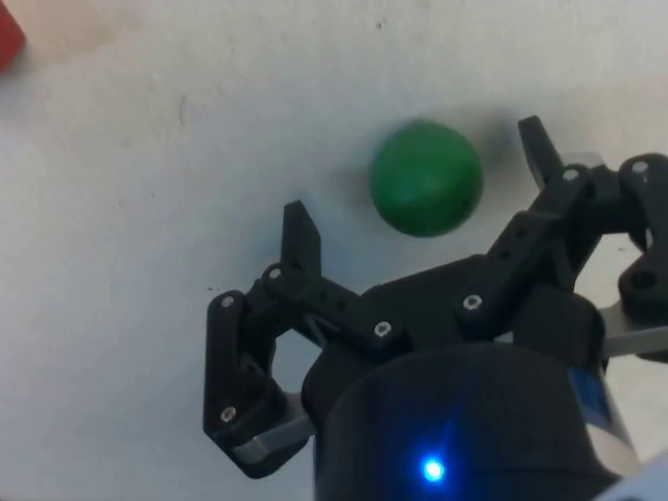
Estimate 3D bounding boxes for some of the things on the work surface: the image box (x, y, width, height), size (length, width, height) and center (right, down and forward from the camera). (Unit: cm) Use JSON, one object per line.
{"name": "green ball", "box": [369, 121, 114, 116], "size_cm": [4.0, 2.8, 4.2], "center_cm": [3.4, -3.1, 24.1]}

